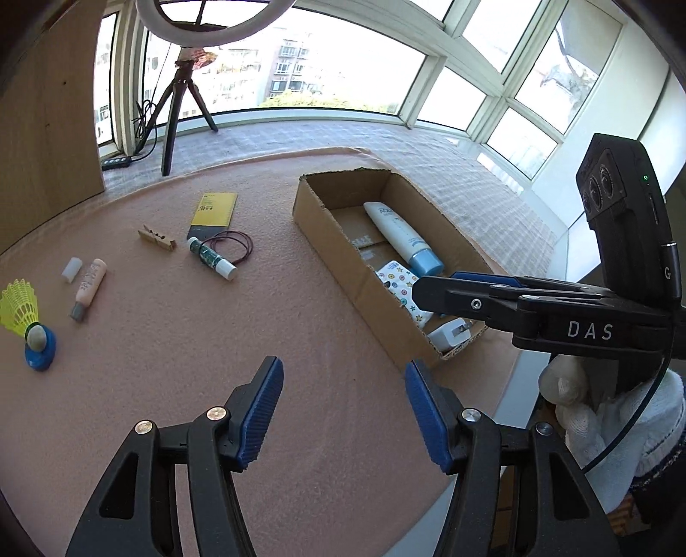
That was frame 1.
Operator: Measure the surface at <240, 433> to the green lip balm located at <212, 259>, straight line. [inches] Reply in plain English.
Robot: As the crow flies, the surface at <240, 433> to the green lip balm located at <212, 259> is 8.8 inches.
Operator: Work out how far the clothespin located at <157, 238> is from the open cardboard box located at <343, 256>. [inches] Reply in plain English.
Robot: The Euclidean distance from the clothespin located at <157, 238> to the open cardboard box located at <343, 256> measures 8.5 inches.
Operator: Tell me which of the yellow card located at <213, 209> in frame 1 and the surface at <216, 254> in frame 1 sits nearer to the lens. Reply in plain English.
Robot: Between the yellow card located at <213, 209> in frame 1 and the surface at <216, 254> in frame 1, the one more in the foreground is the surface at <216, 254> in frame 1.
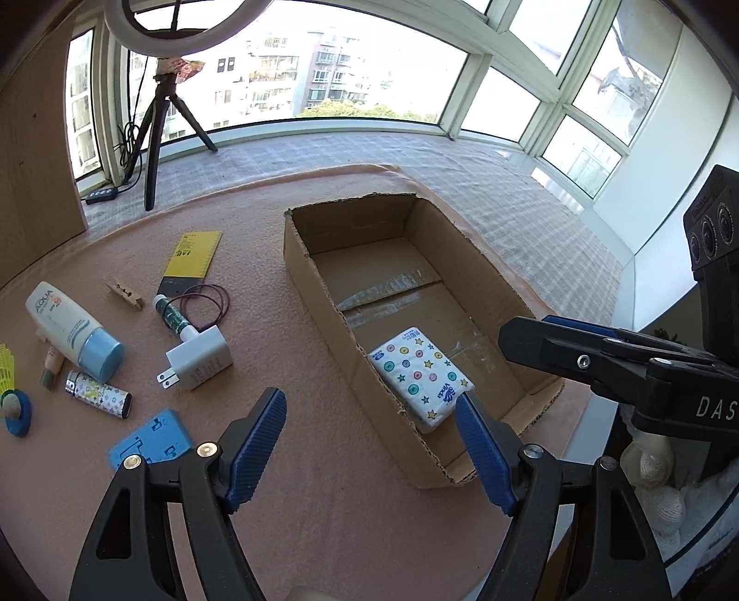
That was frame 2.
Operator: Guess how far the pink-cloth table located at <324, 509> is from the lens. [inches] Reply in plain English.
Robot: The depth at the pink-cloth table located at <324, 509> is 6.6 inches.
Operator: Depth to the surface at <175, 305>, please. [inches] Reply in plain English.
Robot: Measured from the camera, the surface at <175, 305> is 8.8 inches away.
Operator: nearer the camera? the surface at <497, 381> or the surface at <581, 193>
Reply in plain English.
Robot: Between the surface at <581, 193> and the surface at <497, 381>, the nearer to the camera turns out to be the surface at <497, 381>.
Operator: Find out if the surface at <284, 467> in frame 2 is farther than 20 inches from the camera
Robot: No
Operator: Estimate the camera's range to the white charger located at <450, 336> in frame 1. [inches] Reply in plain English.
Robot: The depth at the white charger located at <450, 336> in frame 1 is 9.3 inches.
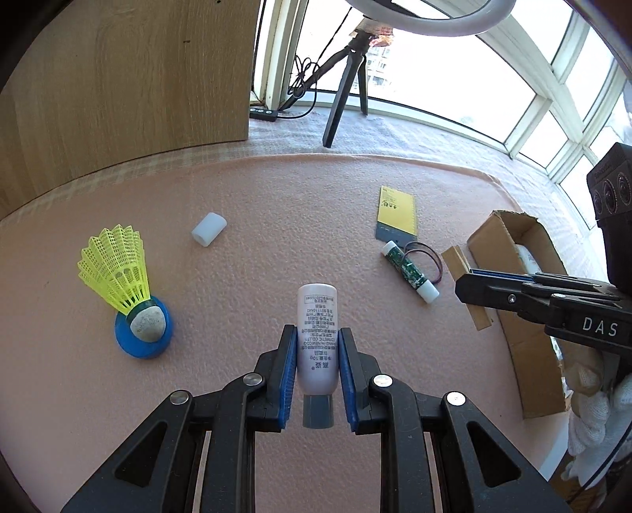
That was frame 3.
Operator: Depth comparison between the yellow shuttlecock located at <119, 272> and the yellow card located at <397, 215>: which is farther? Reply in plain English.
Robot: Given the yellow shuttlecock located at <119, 272> and the yellow card located at <397, 215>, the farther one from the lens is the yellow card.
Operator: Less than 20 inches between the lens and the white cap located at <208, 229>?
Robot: Yes
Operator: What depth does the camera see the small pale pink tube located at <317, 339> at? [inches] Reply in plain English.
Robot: In this image, the depth of the small pale pink tube located at <317, 339> is roughly 4.3 inches.
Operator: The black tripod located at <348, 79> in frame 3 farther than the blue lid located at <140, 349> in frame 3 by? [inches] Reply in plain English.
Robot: Behind the blue lid located at <140, 349> in frame 3, at a greater camera distance, sits the black tripod located at <348, 79> in frame 3, by 5.4 inches.
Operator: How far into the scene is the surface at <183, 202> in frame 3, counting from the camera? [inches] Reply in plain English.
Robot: The surface at <183, 202> in frame 3 has a depth from the camera of 8.6 inches.
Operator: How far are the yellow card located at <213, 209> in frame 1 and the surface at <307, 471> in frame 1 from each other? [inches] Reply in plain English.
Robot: The Euclidean distance from the yellow card located at <213, 209> in frame 1 to the surface at <307, 471> in frame 1 measures 12.5 inches.
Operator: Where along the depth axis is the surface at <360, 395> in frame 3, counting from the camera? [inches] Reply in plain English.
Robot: The estimated depth of the surface at <360, 395> in frame 3 from the camera is 3.0 inches.
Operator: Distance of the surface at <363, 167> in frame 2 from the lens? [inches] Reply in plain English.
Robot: The camera is separated from the surface at <363, 167> in frame 2 by 17.7 inches.
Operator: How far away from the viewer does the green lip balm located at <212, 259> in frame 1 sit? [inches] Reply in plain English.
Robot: Along the camera's viewing axis, the green lip balm located at <212, 259> in frame 1 is 9.8 inches out.
